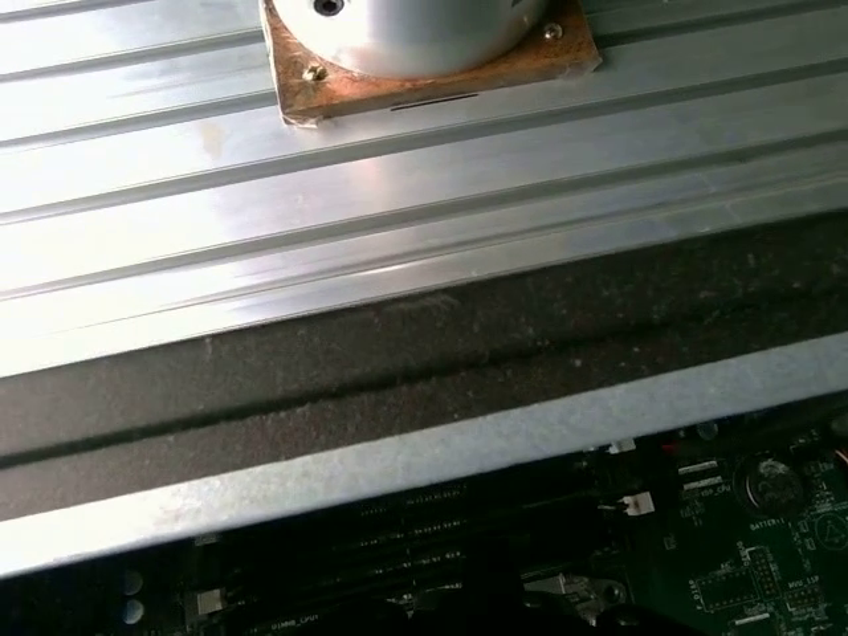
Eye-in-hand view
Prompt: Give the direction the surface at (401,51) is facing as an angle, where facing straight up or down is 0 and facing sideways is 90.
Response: Around 70°.

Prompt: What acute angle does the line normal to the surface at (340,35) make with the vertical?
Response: Around 69°.

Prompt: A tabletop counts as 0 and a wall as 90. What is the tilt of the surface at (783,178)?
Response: Around 0°.

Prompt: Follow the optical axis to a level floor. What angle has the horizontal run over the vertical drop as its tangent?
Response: Around 16°.

